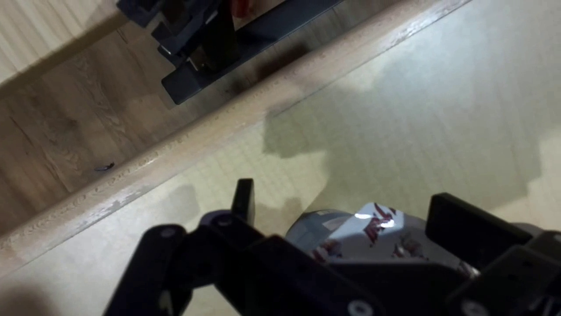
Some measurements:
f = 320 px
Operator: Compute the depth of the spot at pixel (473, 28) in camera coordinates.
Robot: 0.218 metres
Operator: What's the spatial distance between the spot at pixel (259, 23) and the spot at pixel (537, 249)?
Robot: 0.868 metres
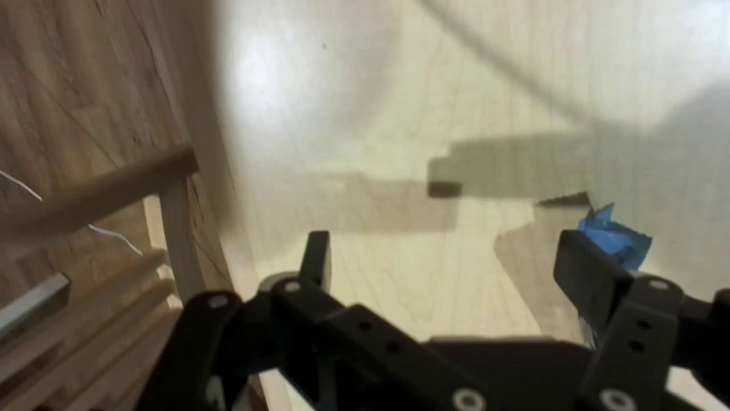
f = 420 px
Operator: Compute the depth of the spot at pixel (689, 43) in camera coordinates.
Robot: 0.178 metres
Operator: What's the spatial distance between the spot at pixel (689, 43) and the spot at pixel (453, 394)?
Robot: 0.192 metres
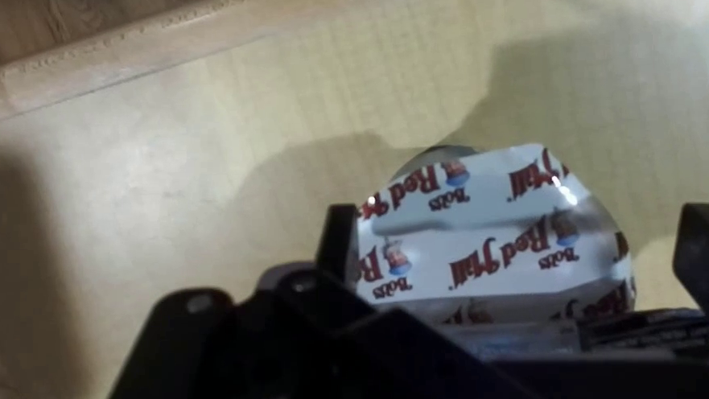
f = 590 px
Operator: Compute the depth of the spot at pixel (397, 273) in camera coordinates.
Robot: 0.181 metres
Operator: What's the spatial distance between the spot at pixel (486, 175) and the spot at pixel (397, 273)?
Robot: 0.041 metres
